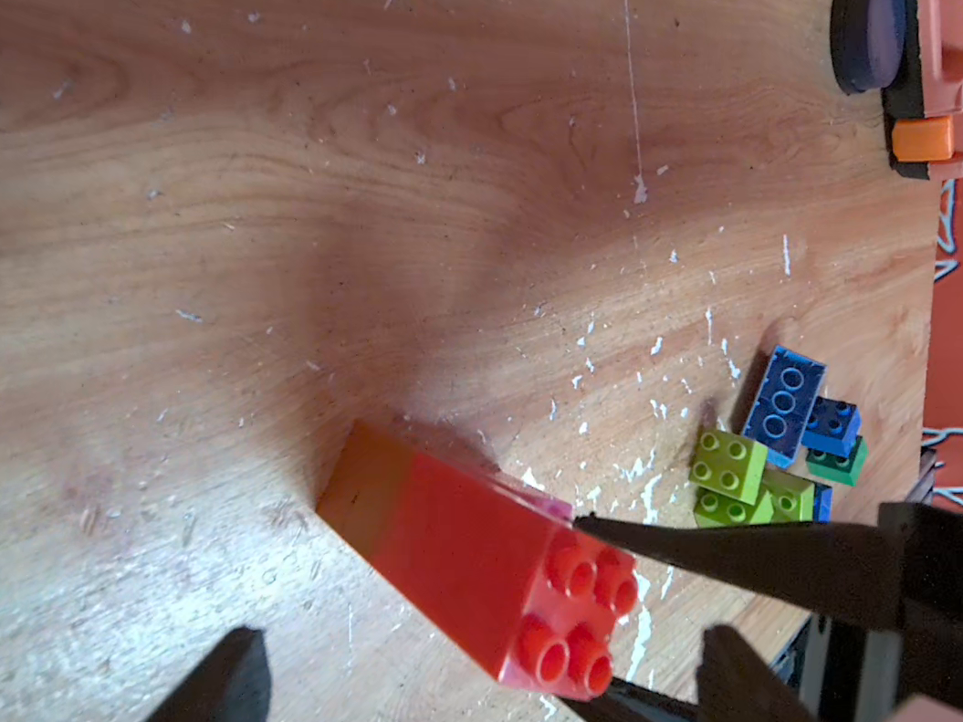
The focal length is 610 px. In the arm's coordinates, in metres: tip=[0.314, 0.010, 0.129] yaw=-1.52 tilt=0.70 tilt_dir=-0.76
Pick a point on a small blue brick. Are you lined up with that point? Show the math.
Small blue brick: at (831, 432)
Where the gripper would land if lowered vertically: (289, 481)
Gap right in the image: about 0.304 m
Gap up in the image: about -0.018 m (measured in the arm's xy plane; from this camera angle, the point appears above the landing spot)
Image right, in the arm's axes = (cos(yaw), sin(yaw)) = (cos(-1.52), sin(-1.52)) = (0.051, -0.999)
Image up, in the arm's axes = (-sin(yaw), cos(yaw)) = (0.999, 0.051)
Move = gap right * image right + gap up * image up = 0.304 * (0.051, -0.999) + (-0.018) * (0.999, 0.051) = (-0.002, -0.305) m
New position = tip + move = (0.314, 0.010) + (-0.002, -0.305) = (0.312, -0.295) m
Length of the move = sqrt((-0.002)^2 + (-0.305)^2) = 0.305 m
Lined up (within 0.02 m)? 0.305 >= 0.02, so no
